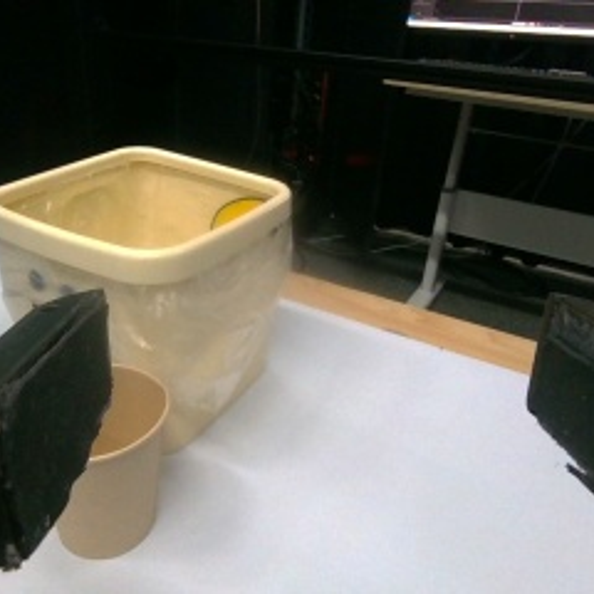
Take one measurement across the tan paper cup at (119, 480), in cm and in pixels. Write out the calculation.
Real size ≈ 9.7 cm
Opposite edges: (92, 558), (156, 381)
Apparent size = sqrt((156 - 92)^2 + (558 - 381)^2) = 188 px
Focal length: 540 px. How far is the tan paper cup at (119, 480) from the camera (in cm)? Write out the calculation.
Depth = focal length * real size / apparent size = 540 * 9.7 / 188 = 27.9 cm
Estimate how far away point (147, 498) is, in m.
0.28
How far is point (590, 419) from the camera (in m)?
0.08
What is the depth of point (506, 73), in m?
1.00
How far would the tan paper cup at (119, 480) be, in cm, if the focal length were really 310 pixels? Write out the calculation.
Depth = focal length * real size / apparent size = 310 * 9.7 / 188 = 16.0 cm
